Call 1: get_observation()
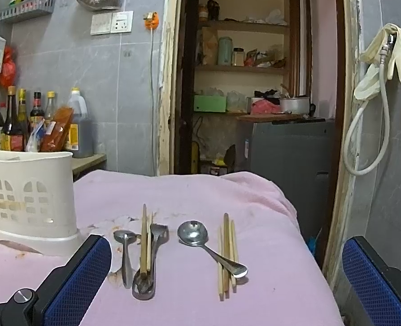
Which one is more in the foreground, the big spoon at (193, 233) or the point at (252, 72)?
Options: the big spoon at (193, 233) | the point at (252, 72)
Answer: the big spoon at (193, 233)
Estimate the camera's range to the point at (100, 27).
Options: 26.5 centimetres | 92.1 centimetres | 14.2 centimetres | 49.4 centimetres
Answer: 92.1 centimetres
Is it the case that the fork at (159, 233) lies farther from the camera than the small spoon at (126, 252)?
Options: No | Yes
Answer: Yes
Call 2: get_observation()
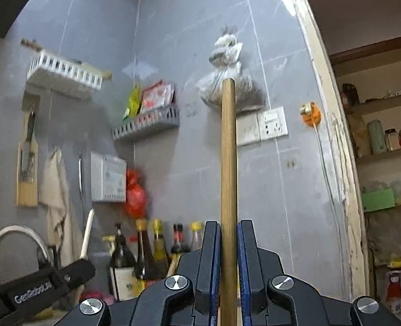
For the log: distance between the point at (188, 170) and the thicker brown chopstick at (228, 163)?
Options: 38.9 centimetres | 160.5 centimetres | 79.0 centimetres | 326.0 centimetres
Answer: 79.0 centimetres
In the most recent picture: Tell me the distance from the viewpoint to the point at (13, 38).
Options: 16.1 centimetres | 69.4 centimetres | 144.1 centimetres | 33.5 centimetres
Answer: 69.4 centimetres
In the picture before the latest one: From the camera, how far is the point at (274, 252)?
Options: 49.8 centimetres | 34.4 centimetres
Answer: 34.4 centimetres
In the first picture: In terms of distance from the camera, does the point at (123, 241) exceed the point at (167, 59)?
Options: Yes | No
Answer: No
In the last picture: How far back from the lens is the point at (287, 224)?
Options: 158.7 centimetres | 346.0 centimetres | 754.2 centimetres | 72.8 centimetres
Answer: 72.8 centimetres
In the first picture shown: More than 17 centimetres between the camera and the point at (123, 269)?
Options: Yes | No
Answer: Yes
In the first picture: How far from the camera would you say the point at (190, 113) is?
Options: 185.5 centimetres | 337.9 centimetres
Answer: 185.5 centimetres
